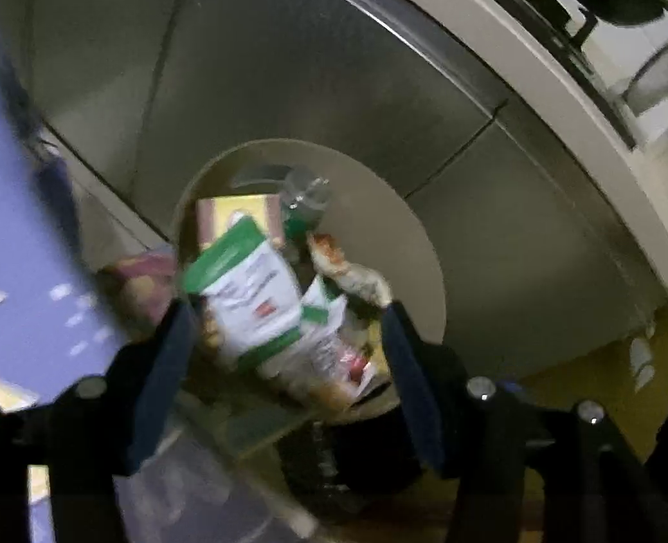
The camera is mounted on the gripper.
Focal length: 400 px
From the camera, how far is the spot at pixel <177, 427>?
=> 0.151 meters
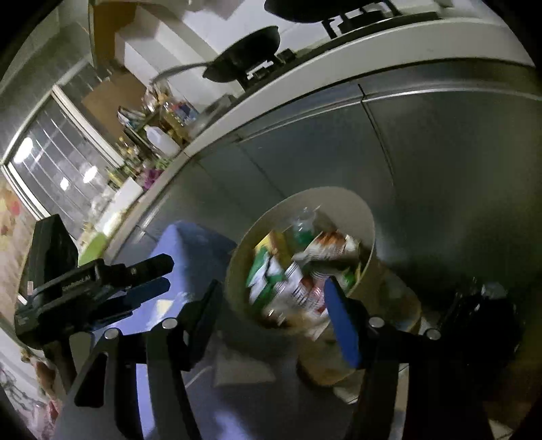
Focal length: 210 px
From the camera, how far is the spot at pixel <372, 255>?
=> 0.175 meters
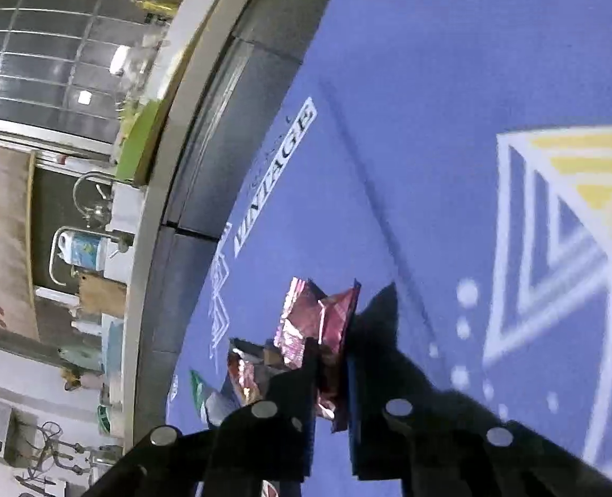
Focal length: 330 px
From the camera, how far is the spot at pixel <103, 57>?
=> 0.886 meters
